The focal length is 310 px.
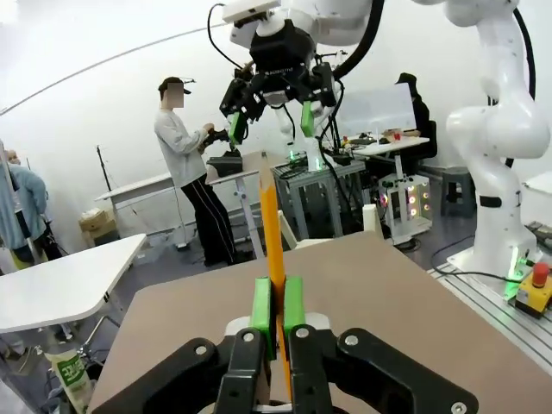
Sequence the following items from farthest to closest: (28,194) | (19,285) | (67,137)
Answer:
1. (67,137)
2. (28,194)
3. (19,285)

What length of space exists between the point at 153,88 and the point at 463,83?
3673 millimetres

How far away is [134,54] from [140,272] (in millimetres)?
2797

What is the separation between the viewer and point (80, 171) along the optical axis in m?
3.770

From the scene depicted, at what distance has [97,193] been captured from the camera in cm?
389.6

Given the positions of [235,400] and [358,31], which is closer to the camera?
[235,400]

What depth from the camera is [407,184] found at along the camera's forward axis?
2.392 meters

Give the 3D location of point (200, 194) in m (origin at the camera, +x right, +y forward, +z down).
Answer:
(-0.625, 2.519, -0.167)

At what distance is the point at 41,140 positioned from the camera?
11.636 feet

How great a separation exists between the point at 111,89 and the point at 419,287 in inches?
169.82

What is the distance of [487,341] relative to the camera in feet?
1.068

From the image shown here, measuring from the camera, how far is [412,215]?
251.8 cm

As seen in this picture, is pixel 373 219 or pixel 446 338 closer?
pixel 446 338

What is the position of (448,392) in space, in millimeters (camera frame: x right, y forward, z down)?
(51, 72, 52)

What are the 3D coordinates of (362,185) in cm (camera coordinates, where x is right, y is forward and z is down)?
(71.9, 254.0, -24.9)

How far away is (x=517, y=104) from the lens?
0.453 m

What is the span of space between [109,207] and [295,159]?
2638 mm

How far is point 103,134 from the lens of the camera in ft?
12.111

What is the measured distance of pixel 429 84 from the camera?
306.8cm

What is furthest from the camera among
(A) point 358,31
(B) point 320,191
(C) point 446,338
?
(B) point 320,191

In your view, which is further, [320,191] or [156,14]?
[156,14]

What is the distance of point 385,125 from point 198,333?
220.1 cm

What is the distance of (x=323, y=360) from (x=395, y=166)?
2.495 meters
